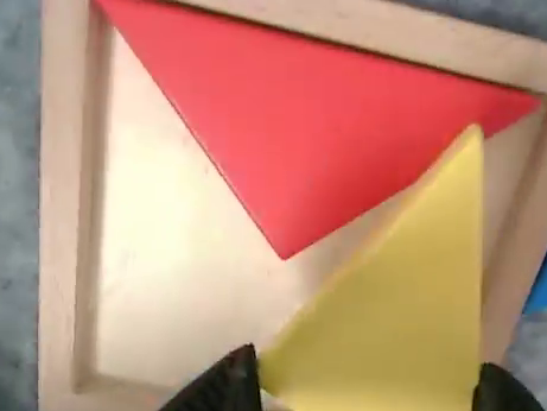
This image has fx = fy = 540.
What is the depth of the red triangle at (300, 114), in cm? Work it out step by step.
Real span ≈ 4.7 cm
Edges: (269, 241), (319, 42)
Apparent span = √((319 - 269)² + (241 - 42)²) = 205 px
Distance from the camera = focal length × real span / apparent span = 540 × 4.7 / 205 = 12.4 cm
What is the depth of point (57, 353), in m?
0.151
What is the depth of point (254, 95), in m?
0.122
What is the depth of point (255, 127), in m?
0.125
